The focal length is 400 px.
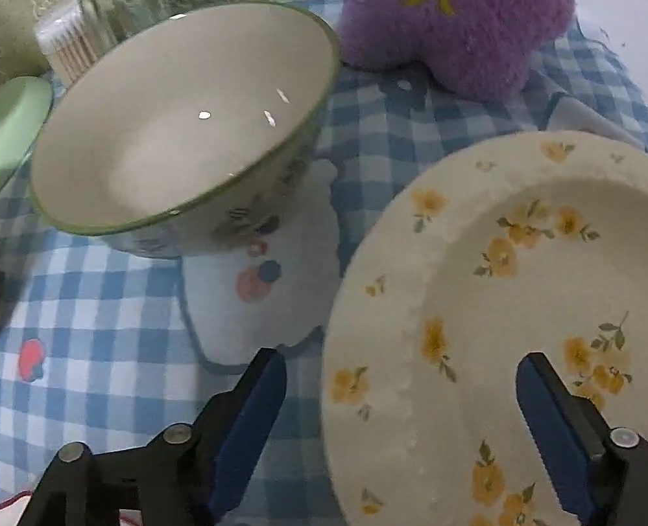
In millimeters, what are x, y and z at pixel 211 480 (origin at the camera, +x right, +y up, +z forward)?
(-24, -42, 68)

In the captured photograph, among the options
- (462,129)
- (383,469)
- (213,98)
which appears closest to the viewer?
(383,469)

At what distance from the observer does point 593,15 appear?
23.9cm

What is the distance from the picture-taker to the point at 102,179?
0.150 meters

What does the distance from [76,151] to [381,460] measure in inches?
6.27

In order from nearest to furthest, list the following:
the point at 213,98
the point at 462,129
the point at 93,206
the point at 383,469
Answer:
the point at 383,469 → the point at 93,206 → the point at 213,98 → the point at 462,129

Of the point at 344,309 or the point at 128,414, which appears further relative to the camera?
the point at 128,414

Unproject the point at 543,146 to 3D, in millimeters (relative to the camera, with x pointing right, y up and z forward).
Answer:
(86, 47, 137)

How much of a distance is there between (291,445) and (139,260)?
0.356 feet

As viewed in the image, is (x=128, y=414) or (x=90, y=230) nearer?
(x=90, y=230)

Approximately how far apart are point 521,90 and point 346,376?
189 mm

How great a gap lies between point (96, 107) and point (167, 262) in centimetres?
7.8

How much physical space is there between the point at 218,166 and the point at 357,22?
10.8cm

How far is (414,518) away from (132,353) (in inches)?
5.01

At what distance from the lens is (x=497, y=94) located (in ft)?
0.618

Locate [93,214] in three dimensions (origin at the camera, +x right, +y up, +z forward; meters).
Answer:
(-0.090, 0.017, 0.135)

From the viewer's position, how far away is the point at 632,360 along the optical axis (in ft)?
0.392

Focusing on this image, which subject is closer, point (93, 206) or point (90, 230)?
point (90, 230)

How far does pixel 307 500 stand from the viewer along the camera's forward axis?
122 mm

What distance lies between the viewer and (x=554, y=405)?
0.077 meters

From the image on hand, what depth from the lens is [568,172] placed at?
13.5 centimetres

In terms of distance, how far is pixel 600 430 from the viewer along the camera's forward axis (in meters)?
0.065

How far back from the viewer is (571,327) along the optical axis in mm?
129
